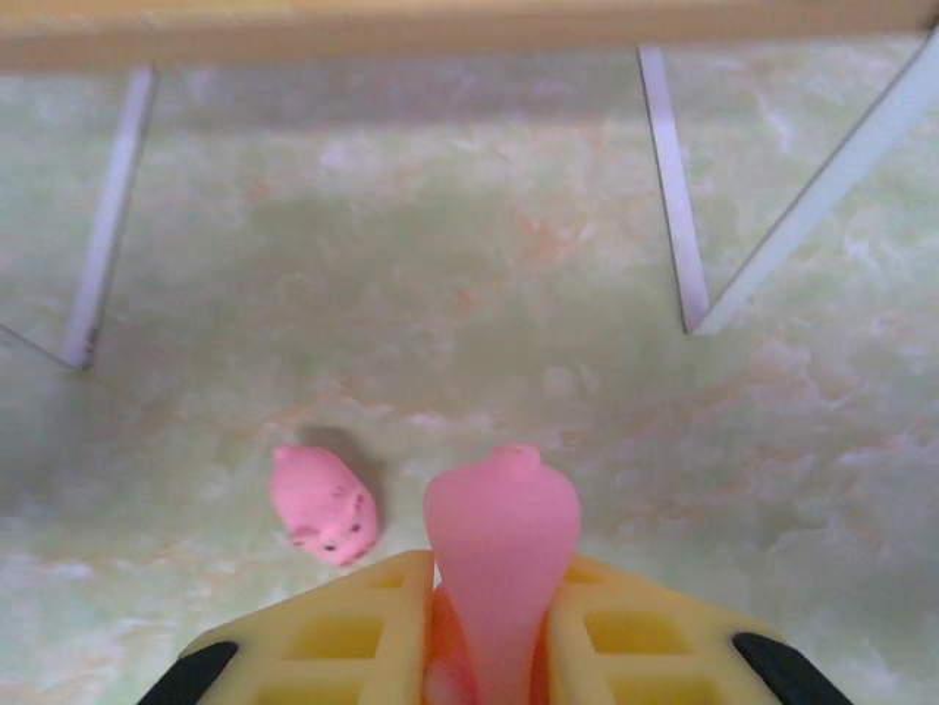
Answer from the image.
To pick up the loose pig at <324, 504>, how wide is it across? 31 millimetres
I'm trying to figure out if the loose pig at <324, 504> or the pink pig at <502, 536> is closer to the camera. Which? the pink pig
How much does the loose pig at <324, 504> measure along its longest side? 49 millimetres
